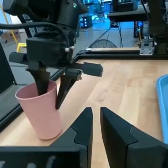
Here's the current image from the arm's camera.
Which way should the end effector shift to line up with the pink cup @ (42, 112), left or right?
left

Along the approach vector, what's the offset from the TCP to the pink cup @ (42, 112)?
~14.5 centimetres

